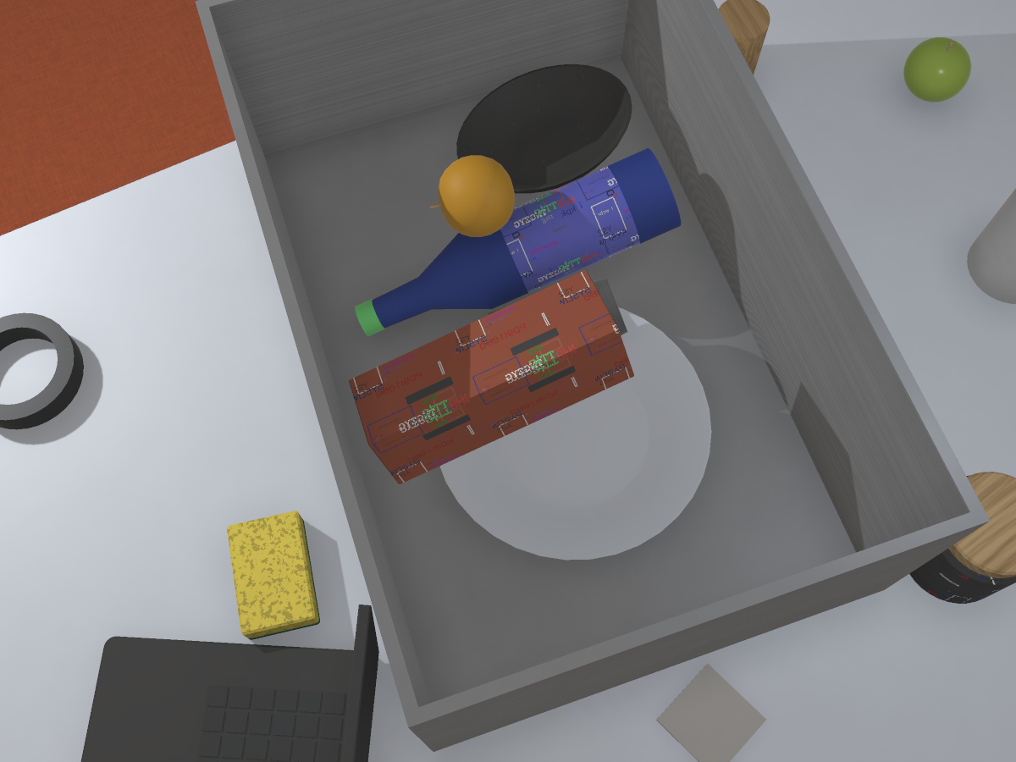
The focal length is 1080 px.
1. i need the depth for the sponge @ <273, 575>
Its depth is about 892mm.
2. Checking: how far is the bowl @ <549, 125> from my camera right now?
About 1061mm from the camera.
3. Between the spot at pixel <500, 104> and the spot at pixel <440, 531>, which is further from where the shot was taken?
The spot at pixel <500, 104>, by depth.
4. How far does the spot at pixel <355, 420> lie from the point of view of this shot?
That's 971mm.
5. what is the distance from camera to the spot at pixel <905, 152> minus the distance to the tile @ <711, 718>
The gap is 211mm.
